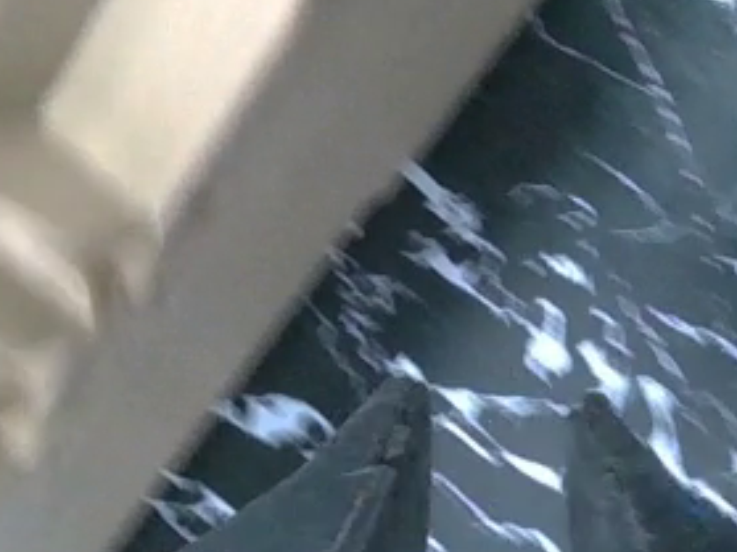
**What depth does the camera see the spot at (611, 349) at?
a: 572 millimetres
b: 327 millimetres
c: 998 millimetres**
b

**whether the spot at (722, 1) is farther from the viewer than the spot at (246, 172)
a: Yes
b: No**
a

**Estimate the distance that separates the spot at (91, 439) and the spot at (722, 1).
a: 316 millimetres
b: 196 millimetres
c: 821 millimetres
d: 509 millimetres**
b

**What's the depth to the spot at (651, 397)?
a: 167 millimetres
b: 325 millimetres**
b

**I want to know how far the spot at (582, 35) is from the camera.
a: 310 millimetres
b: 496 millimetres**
a

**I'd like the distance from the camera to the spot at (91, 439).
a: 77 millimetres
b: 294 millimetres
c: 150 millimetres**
b

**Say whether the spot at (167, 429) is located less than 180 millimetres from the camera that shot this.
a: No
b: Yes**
a

